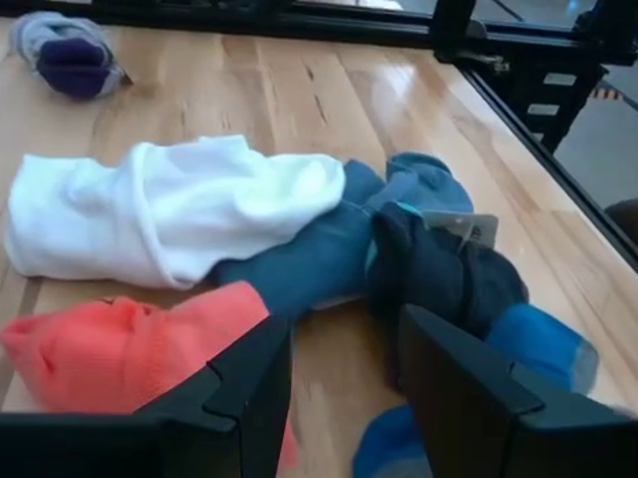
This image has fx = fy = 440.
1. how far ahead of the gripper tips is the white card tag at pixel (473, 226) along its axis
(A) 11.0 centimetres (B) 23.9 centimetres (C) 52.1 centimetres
(A) 11.0 centimetres
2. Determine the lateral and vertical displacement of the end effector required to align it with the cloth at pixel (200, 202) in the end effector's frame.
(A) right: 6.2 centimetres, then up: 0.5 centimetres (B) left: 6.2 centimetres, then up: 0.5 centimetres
(B) left: 6.2 centimetres, then up: 0.5 centimetres
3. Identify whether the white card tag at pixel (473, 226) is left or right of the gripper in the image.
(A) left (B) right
(B) right
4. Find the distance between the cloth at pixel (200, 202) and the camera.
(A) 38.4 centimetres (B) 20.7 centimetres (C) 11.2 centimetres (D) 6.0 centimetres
(B) 20.7 centimetres
